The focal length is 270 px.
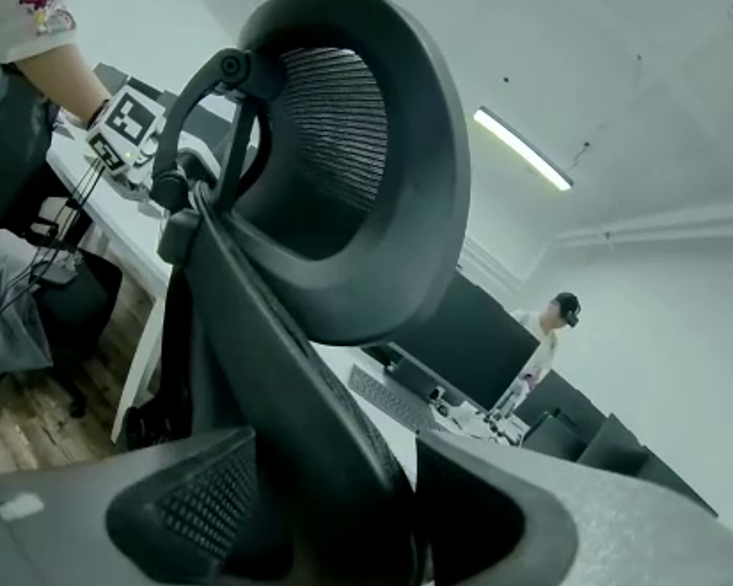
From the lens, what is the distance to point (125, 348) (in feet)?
3.215

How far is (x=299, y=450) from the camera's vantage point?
0.096 m

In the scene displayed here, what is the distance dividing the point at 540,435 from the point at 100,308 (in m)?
1.804

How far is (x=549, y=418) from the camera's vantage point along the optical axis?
103.1 cm

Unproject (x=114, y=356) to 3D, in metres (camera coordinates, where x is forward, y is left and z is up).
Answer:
(0.897, 1.143, -0.284)

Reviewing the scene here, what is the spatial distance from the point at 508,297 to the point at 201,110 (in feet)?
12.458

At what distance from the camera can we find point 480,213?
3254 mm

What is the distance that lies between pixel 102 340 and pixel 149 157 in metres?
1.223

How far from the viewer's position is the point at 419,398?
0.914 meters

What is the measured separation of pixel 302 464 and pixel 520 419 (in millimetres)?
1510

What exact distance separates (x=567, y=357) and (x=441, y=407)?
7.133 feet

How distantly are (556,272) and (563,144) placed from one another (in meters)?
1.543

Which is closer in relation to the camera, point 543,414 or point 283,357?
point 283,357

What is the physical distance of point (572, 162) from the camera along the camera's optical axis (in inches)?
94.38

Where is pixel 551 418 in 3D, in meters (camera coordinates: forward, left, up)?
(1.031, -0.844, -0.550)

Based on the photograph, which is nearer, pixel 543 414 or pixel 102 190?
pixel 102 190

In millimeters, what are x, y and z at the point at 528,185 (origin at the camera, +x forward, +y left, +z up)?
(3044, -2043, 1346)

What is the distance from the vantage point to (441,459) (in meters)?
0.086

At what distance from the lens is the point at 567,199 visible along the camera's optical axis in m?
2.942

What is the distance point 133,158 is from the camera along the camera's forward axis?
0.232m

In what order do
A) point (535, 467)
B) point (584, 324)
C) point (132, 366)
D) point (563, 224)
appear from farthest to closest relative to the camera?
point (563, 224), point (584, 324), point (132, 366), point (535, 467)

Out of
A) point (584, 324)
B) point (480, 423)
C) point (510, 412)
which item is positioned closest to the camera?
point (480, 423)
